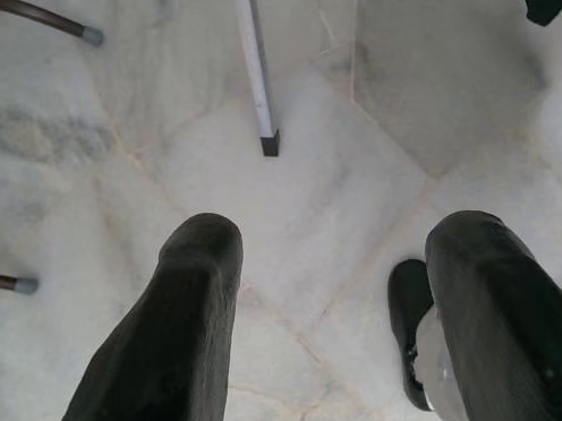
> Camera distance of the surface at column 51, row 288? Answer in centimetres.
About 70.4 cm from the camera.
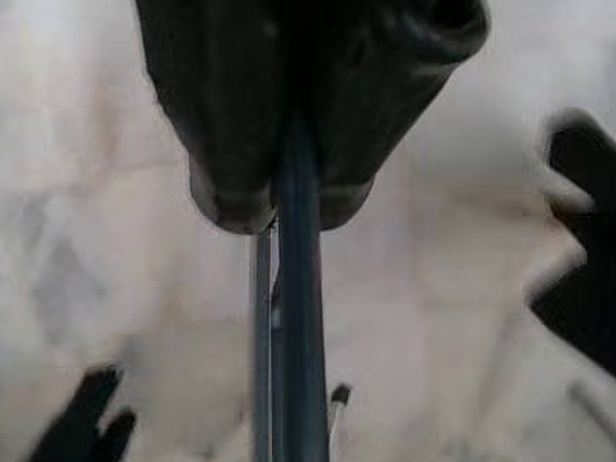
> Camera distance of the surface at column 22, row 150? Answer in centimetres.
About 74.9 cm from the camera.
